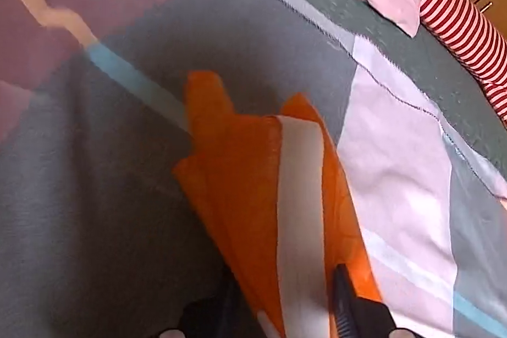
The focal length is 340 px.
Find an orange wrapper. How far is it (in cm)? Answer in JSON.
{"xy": [238, 185], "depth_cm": 11.3}
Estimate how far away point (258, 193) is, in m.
0.11
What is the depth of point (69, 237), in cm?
10.1
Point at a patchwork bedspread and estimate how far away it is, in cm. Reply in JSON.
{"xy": [18, 185], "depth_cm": 9.5}
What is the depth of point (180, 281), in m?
0.12
